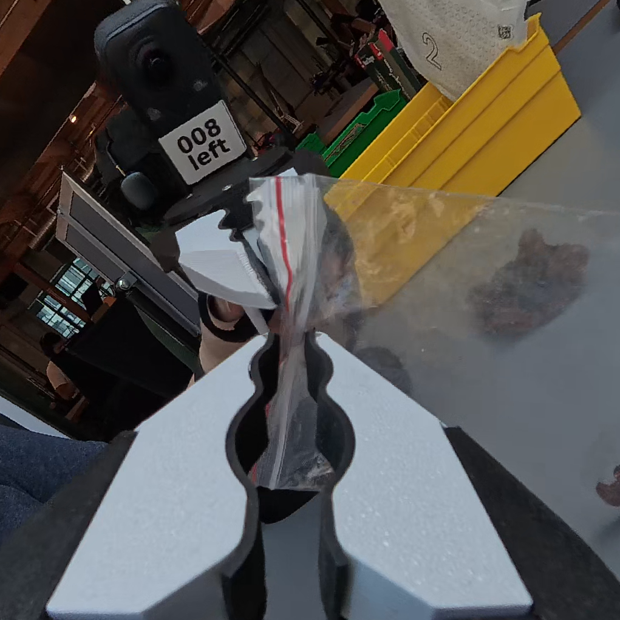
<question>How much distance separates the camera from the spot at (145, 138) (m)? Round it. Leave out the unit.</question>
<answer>1.02</answer>
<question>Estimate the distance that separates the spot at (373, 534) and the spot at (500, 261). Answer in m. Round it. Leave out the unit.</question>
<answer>0.11</answer>
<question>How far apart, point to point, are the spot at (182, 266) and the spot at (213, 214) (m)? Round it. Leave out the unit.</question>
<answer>0.04</answer>
